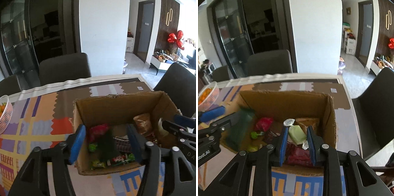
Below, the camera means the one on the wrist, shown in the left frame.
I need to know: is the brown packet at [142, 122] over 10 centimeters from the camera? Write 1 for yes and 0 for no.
1
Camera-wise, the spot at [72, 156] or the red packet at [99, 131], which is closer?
the spot at [72, 156]
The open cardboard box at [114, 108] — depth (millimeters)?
roughly 226 millimeters
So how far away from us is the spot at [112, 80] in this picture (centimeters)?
roughly 50.5 centimeters
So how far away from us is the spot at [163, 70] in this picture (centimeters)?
roughly 179.1 centimeters
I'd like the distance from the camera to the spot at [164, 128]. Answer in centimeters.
roughly 13.2 centimeters
